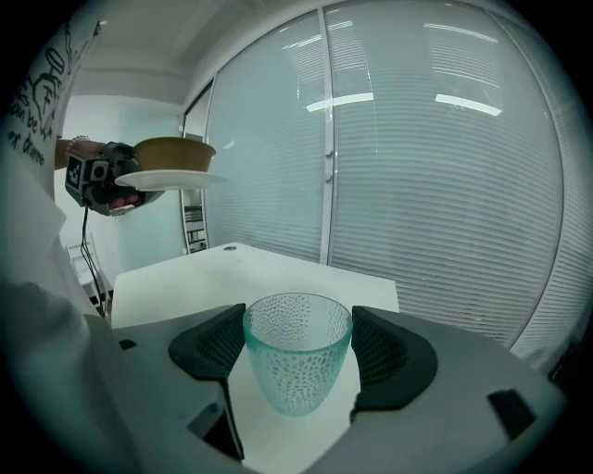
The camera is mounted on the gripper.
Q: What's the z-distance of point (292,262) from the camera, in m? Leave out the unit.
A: 0.535
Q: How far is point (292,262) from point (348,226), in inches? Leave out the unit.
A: 10.2
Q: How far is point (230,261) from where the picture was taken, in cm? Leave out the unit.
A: 51.9
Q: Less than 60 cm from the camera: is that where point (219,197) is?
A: No
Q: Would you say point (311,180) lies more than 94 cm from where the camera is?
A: No
